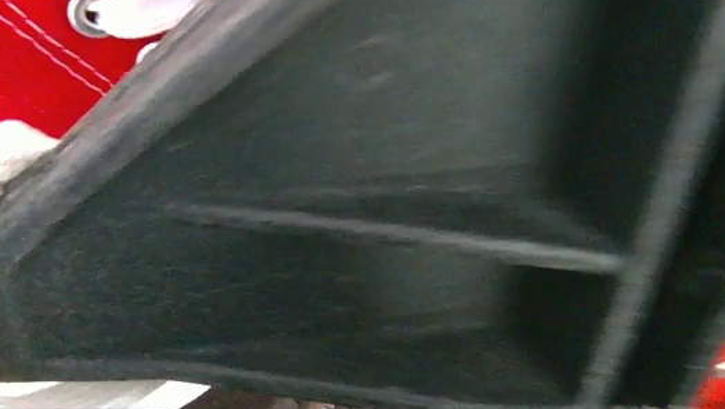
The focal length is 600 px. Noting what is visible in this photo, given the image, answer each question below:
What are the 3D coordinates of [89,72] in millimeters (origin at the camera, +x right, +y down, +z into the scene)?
(-54, -26, 119)

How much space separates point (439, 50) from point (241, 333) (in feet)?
0.124

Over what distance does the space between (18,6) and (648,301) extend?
0.359 ft

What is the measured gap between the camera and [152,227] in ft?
0.199

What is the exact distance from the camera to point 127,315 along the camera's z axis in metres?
0.066

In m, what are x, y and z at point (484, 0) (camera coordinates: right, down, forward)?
(0.011, -0.018, 0.054)

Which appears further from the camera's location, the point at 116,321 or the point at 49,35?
the point at 49,35

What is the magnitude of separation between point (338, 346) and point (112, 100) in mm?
37

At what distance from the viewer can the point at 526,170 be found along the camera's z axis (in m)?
0.063

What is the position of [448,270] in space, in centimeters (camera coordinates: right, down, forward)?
(1.0, 0.7, 6.6)

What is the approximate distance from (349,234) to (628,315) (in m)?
0.030

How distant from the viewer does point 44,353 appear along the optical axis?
0.218 feet

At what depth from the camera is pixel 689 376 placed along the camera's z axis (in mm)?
59

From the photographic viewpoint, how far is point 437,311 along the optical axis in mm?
69

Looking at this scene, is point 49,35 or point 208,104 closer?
point 208,104

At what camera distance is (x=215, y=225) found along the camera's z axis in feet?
0.201

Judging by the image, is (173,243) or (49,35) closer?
(173,243)

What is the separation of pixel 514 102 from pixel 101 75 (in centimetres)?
9.2

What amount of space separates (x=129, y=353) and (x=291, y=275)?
2.1 centimetres

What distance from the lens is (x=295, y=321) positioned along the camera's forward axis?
0.068 m

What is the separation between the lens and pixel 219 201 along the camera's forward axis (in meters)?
0.060
